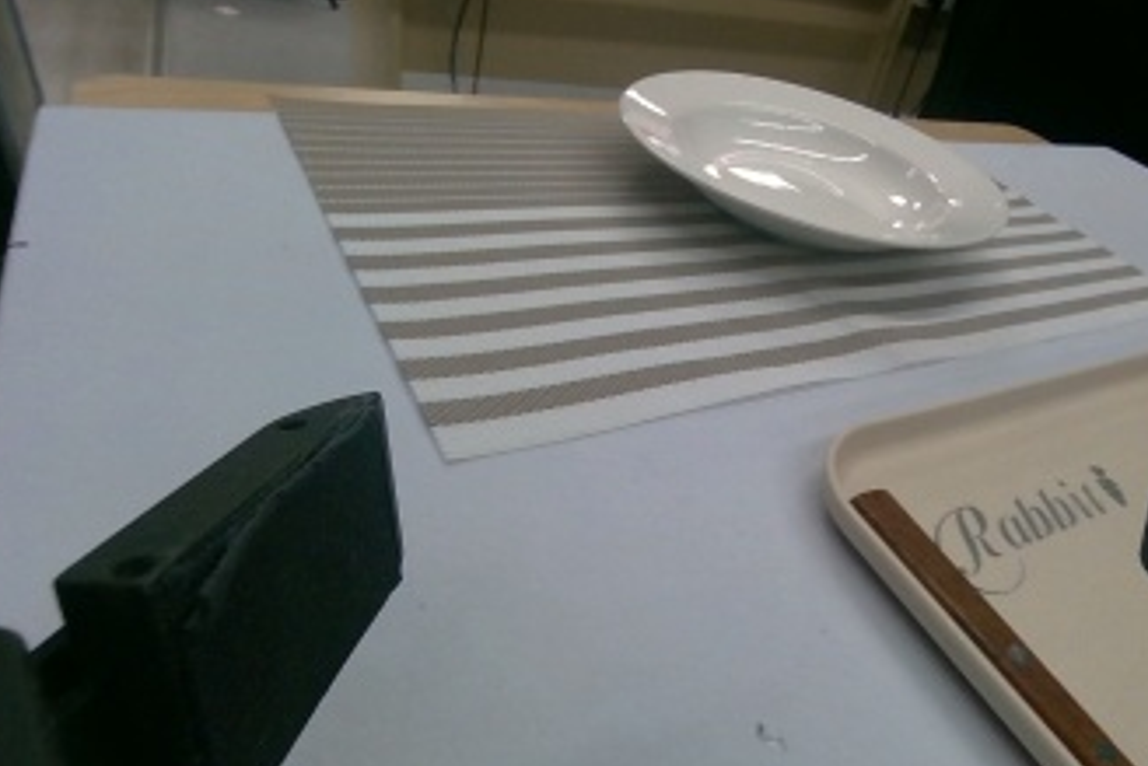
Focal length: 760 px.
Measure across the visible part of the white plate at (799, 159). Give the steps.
True span ≈ 20.2 cm
Edge pixels: (619, 103), (998, 229)
Span in pixels = √((998 - 619)² + (229 - 103)²) = 399 px
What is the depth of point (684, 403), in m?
0.263
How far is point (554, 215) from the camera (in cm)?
35.2
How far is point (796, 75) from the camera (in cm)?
186.0
